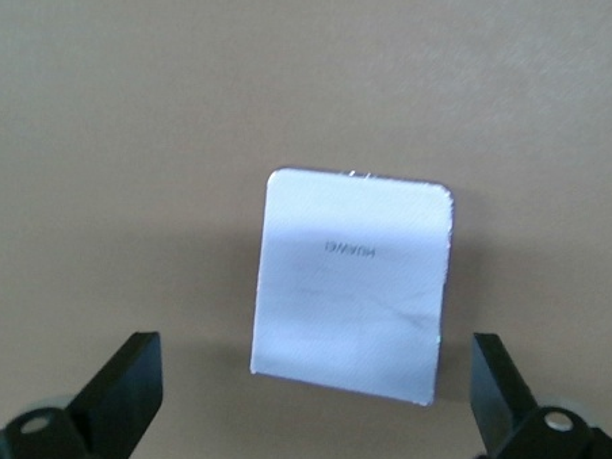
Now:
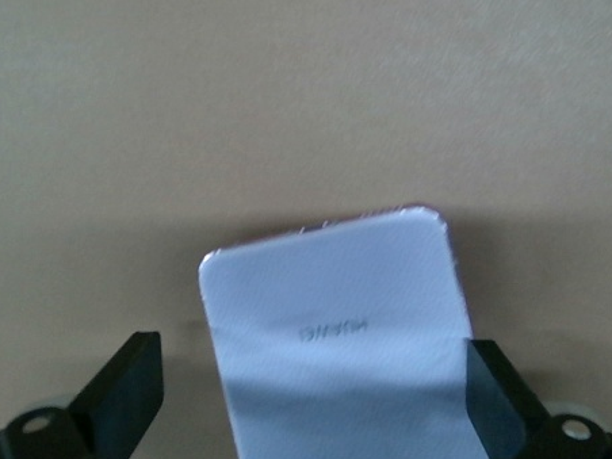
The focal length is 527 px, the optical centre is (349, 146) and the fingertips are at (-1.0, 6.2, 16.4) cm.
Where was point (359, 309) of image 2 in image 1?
[372, 241]
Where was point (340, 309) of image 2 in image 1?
[359, 237]
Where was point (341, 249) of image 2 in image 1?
[373, 197]
